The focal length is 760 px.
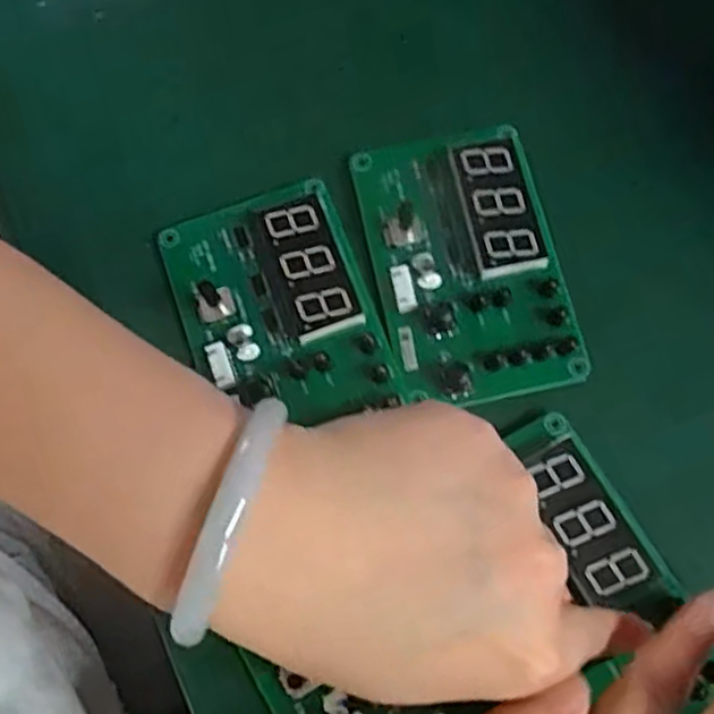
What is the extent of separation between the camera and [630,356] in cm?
45.9

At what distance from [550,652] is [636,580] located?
0.283 ft

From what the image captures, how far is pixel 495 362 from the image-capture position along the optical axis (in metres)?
0.306

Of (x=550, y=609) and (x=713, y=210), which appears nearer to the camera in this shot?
(x=550, y=609)

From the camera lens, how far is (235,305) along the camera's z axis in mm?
313

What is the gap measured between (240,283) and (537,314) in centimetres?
12.4

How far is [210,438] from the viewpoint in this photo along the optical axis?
0.190 metres

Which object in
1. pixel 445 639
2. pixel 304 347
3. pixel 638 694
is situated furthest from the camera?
pixel 304 347

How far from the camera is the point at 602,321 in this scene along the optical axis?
46.1 cm

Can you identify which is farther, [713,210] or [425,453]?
[713,210]

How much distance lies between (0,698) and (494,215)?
270mm

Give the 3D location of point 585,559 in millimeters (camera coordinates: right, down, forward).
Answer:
(82, 73, 273)

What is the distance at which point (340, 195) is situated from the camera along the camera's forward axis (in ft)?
1.123

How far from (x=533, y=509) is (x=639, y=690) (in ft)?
0.236

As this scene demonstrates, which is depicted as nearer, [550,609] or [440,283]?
[550,609]

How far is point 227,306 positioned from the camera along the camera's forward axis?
1.016 ft

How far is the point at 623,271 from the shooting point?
45.1 cm

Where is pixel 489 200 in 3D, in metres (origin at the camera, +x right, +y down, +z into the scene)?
(0.056, -0.067, 0.321)

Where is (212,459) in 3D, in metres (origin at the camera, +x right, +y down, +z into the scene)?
(-0.035, 0.025, 0.185)

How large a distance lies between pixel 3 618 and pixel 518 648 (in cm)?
21.7

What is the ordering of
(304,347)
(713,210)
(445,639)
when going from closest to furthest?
(445,639) → (304,347) → (713,210)

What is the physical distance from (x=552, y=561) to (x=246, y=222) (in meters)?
0.191

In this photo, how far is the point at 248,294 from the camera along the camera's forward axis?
316 mm
